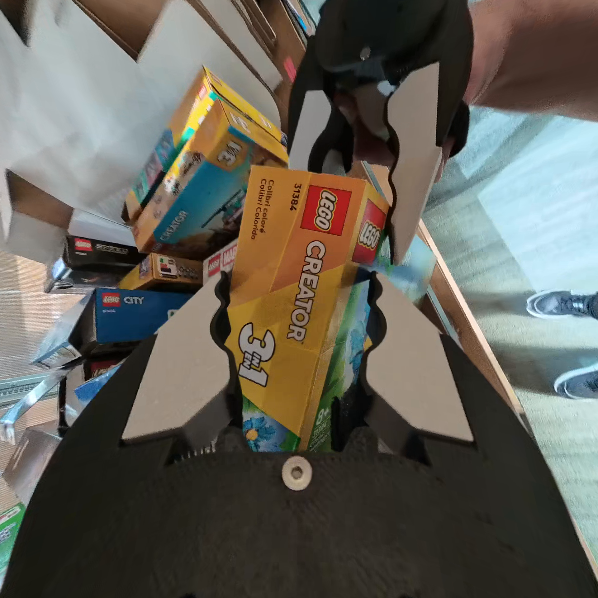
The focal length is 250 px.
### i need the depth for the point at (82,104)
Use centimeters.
37 cm

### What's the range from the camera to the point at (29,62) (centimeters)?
34 cm

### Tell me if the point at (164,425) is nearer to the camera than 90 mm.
yes

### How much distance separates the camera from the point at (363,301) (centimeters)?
15 cm

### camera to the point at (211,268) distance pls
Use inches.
15 in

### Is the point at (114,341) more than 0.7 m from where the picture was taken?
no

